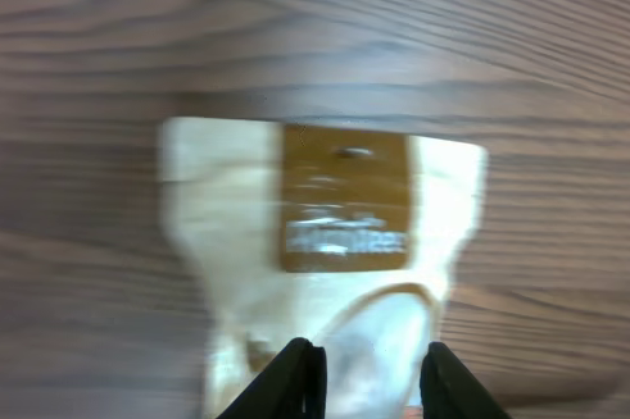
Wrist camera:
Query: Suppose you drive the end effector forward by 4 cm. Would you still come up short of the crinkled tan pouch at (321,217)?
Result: Yes
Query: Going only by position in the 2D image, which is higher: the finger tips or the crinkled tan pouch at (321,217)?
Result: In the 2D image, the crinkled tan pouch at (321,217) appears higher than the finger tips.
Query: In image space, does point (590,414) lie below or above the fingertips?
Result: In the camera image, point (590,414) is below the fingertips.
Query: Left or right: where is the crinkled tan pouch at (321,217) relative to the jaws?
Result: Left, I think.
